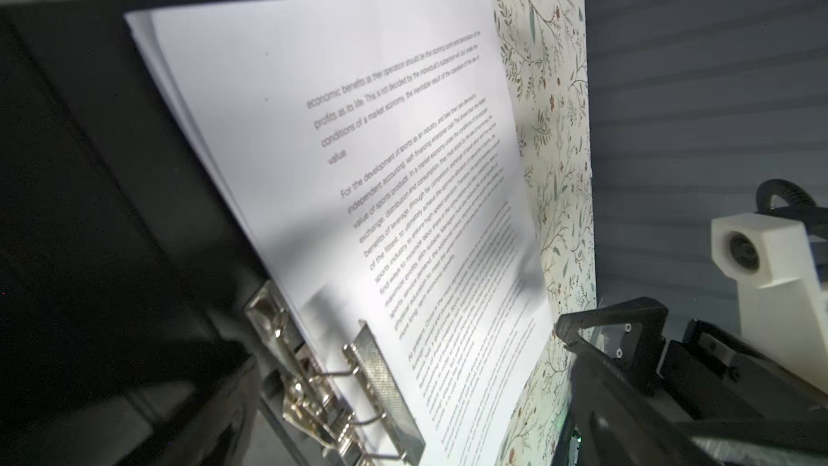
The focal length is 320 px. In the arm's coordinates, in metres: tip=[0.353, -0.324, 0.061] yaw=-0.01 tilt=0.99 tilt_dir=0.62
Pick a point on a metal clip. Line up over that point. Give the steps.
Metal clip: pixel (384, 388)
Spot straight below the gripper: (329, 339)
Gap right in the picture ≈ 0.030 m
Gap up in the picture ≈ -0.029 m
Picture right, in the arm's axes = (cos(yaw), sin(yaw)) = (cos(-0.01), sin(-0.01)) = (1.000, -0.010)
Picture up, in the arm's axes = (-sin(yaw), cos(yaw)) = (0.010, 1.000)
Move = gap right · picture right + gap up · picture up = 0.030 · (1.000, -0.010) + (-0.029) · (0.010, 1.000) = (0.030, -0.029) m
Target = tip + move = (0.353, -0.324) + (0.030, -0.029) = (0.383, -0.353) m
Distance to move = √(0.030² + (-0.029)²) = 0.042 m
Lined up to begin with (within 0.02 m)? 0.042 ≥ 0.02, so no
